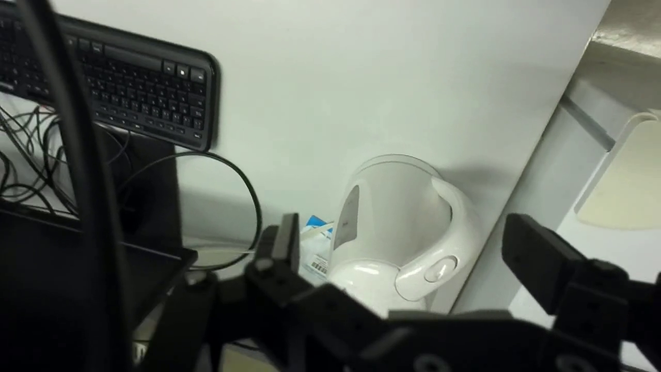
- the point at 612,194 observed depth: 36.9 cm.
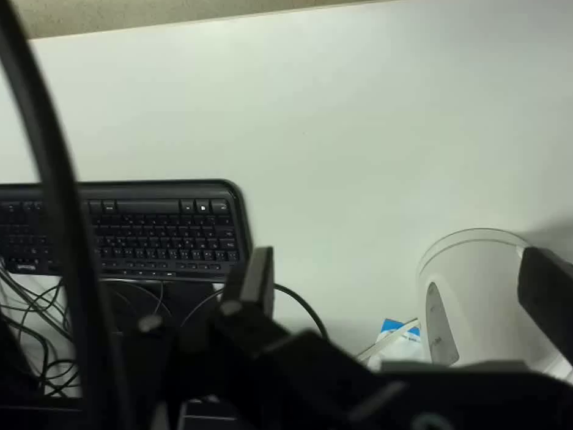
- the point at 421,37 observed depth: 47.3 cm.
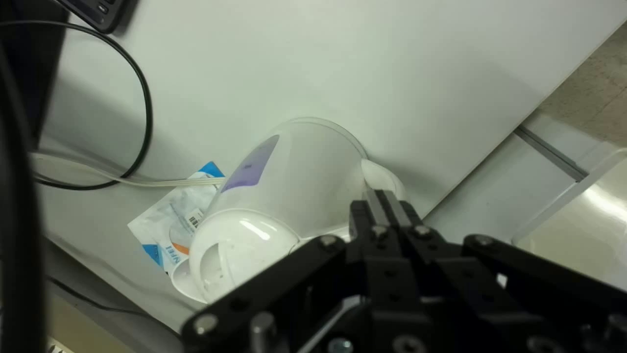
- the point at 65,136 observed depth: 56.8 cm.
